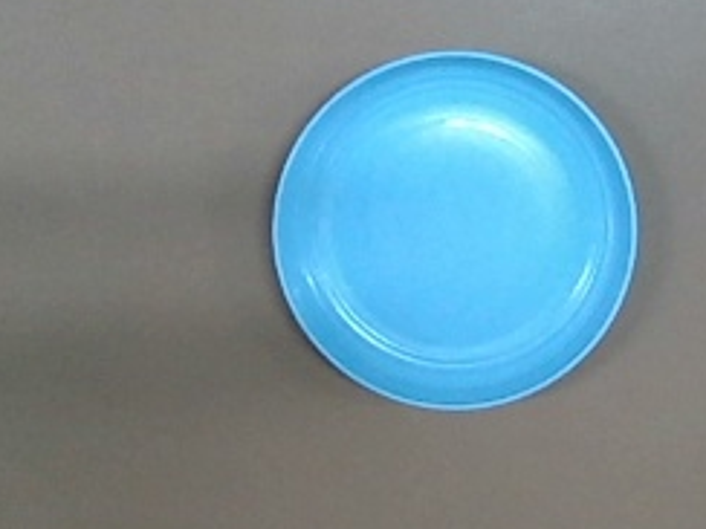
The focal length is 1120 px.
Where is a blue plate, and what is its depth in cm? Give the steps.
Location: (455, 226)
Edges: (273, 231), (635, 231)
Apparent span = 635 - 273 = 362 px
Physical span: about 19.6 cm
Depth = focal length * physical span / apparent span = 1120 * 19.6 / 362 = 60.6 cm
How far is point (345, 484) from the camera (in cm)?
64.6
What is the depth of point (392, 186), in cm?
62.2
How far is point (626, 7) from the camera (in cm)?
61.9
